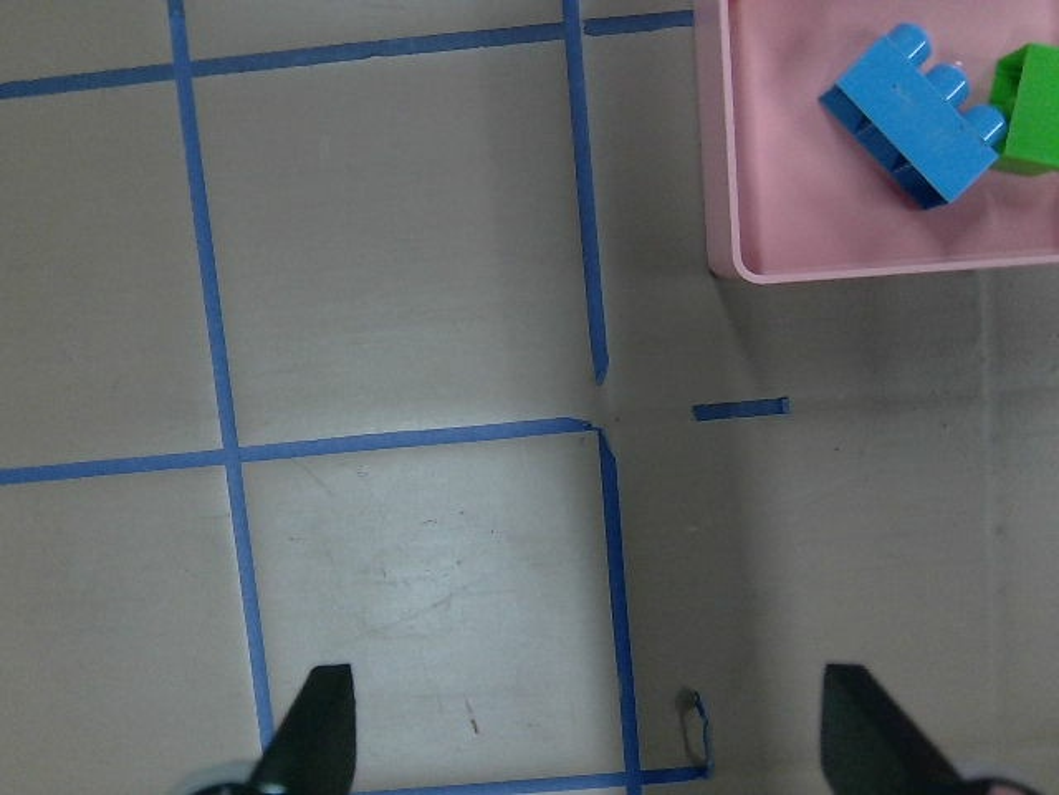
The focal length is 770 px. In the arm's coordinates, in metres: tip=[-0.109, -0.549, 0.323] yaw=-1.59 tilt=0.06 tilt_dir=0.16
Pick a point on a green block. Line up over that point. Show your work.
Green block: pixel (1023, 95)
Where the gripper would land: (563, 464)
Gap right in the picture ≈ 0.260 m
Gap up in the picture ≈ 0.209 m
Picture right, in the arm's axes = (cos(yaw), sin(yaw)) = (cos(-1.59), sin(-1.59)) = (-0.019, -1.000)
Picture up, in the arm's axes = (-sin(yaw), cos(yaw)) = (1.000, -0.019)
Move = gap right * picture right + gap up * picture up = 0.260 * (-0.019, -1.000) + 0.209 * (1.000, -0.019) = (0.204, -0.264) m
Target = tip + move = (-0.109, -0.549) + (0.204, -0.264) = (0.095, -0.813) m
Length of the move = sqrt(0.204^2 + (-0.264)^2) = 0.334 m
Lined up before the move (within 0.02 m)? 0.334 >= 0.02, so no
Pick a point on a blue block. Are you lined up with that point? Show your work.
Blue block: pixel (899, 108)
Where the gripper would land: (563, 464)
Gap right in the picture ≈ 0.191 m
Gap up in the picture ≈ 0.203 m
Picture right, in the arm's axes = (cos(yaw), sin(yaw)) = (cos(-1.59), sin(-1.59)) = (-0.019, -1.000)
Picture up, in the arm's axes = (-sin(yaw), cos(yaw)) = (1.000, -0.019)
Move = gap right * picture right + gap up * picture up = 0.191 * (-0.019, -1.000) + 0.203 * (1.000, -0.019) = (0.199, -0.195) m
Target = tip + move = (-0.109, -0.549) + (0.199, -0.195) = (0.090, -0.744) m
Length of the move = sqrt(0.199^2 + (-0.195)^2) = 0.279 m
Lined up (within 0.02 m)? 0.279 >= 0.02, so no
